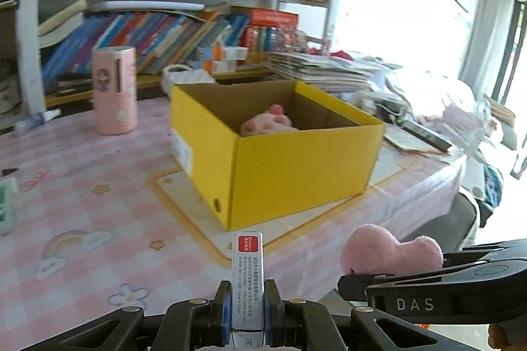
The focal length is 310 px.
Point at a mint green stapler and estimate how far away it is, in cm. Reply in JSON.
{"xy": [4, 207], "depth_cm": 29.7}
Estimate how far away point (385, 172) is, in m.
0.535
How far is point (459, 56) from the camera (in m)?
2.469
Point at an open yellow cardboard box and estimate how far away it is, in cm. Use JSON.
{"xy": [278, 160], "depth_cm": 32.5}
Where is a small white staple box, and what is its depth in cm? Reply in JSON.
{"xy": [246, 279], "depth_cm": 12.5}
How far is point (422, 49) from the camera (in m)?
1.944
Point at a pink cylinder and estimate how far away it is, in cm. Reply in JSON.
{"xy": [113, 90], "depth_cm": 47.9}
